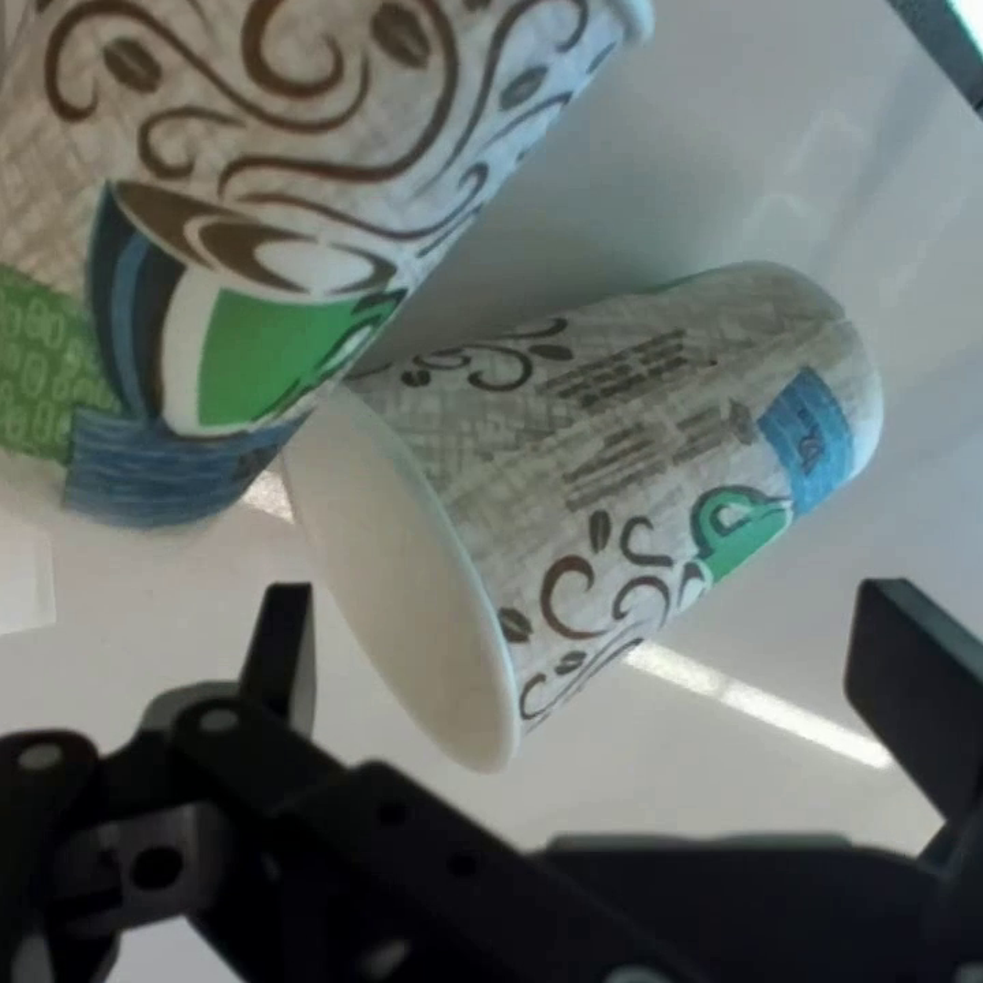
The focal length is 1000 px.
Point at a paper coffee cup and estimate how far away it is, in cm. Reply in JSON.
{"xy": [548, 473], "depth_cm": 17.8}
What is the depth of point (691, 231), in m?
0.26
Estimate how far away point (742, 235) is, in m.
0.26
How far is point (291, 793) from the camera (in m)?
0.10
